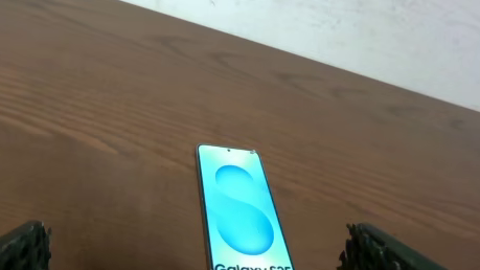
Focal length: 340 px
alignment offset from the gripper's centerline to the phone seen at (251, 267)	Right 4.2 cm / down 14.0 cm
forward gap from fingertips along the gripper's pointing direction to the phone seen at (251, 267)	11.2 cm
